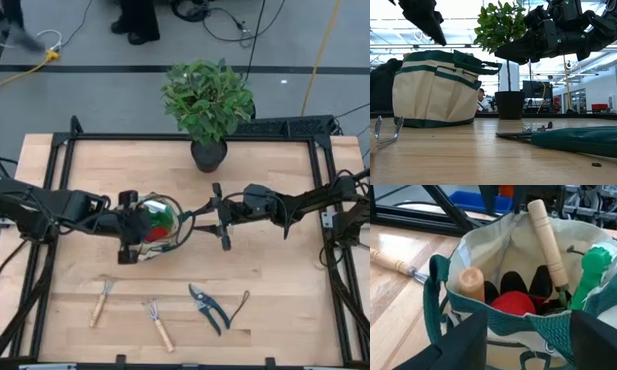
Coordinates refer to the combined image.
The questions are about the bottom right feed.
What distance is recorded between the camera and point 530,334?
145 mm

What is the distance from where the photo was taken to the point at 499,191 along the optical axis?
257.0 centimetres

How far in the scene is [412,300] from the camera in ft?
1.209

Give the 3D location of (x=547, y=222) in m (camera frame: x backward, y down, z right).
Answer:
(-0.272, -0.056, 0.055)

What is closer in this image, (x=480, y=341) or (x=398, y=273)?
(x=480, y=341)

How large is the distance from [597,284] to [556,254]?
0.112 m

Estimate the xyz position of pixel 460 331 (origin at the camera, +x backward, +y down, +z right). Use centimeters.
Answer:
(-8.5, 1.7, -1.0)

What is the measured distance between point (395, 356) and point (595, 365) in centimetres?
25.2

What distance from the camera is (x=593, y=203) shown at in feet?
6.589

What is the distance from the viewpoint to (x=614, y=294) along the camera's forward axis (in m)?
0.168

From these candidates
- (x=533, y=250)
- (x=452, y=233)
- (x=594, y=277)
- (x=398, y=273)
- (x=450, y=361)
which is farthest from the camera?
(x=452, y=233)

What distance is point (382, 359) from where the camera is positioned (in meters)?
0.282

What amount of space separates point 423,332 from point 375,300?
0.092 metres

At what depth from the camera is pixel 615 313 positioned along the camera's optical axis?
174 millimetres

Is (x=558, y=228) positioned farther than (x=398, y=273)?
No

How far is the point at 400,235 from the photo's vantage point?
21.35 inches

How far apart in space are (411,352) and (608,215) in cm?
201.7

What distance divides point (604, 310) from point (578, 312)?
0.075 m

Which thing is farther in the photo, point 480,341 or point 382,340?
point 382,340

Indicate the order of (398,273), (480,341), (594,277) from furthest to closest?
(398,273), (594,277), (480,341)

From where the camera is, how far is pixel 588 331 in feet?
0.284

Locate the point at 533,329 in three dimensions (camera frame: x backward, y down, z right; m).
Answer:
(-0.141, 0.027, 0.021)

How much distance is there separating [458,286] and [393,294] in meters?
0.231
